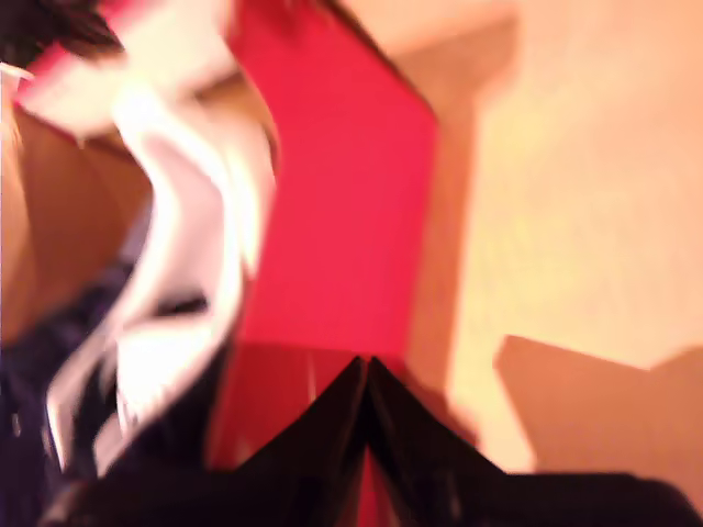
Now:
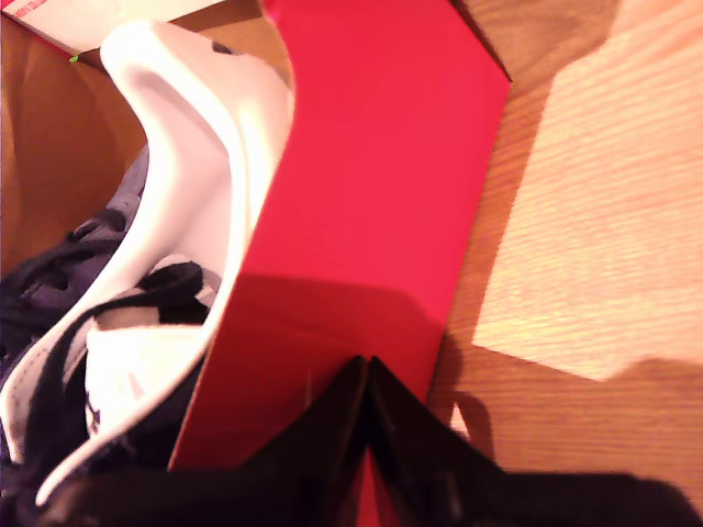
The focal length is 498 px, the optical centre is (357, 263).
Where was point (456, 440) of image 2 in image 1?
on the gripper
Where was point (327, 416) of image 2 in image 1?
on the gripper
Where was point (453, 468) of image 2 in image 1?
on the gripper
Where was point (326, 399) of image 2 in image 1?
on the gripper
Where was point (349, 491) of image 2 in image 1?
on the gripper
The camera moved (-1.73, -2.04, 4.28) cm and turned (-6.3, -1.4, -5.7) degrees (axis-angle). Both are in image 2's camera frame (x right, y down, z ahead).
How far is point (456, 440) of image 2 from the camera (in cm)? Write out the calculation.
Match in image 1: it moves with the camera, so can't triangulate
Depth ≈ 8.7 cm
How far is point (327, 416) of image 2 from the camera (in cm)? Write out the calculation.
Match in image 1: it moves with the camera, so can't triangulate
Depth ≈ 9.6 cm
